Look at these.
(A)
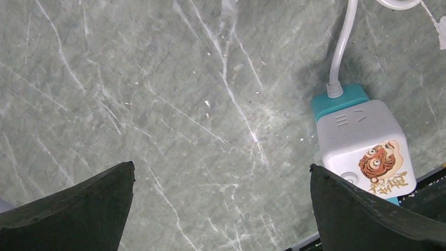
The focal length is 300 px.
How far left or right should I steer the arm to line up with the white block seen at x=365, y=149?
right 9.6 cm
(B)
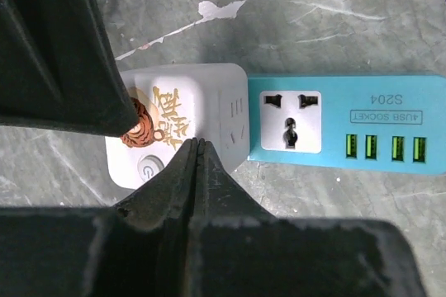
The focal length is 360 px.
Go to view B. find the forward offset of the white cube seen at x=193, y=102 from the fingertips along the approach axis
~1.4 cm
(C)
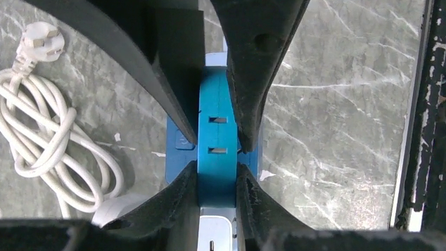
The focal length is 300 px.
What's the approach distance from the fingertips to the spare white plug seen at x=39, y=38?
~15.0 cm
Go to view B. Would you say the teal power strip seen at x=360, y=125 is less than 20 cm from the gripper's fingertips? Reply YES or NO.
YES
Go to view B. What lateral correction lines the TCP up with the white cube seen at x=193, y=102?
left 0.3 cm
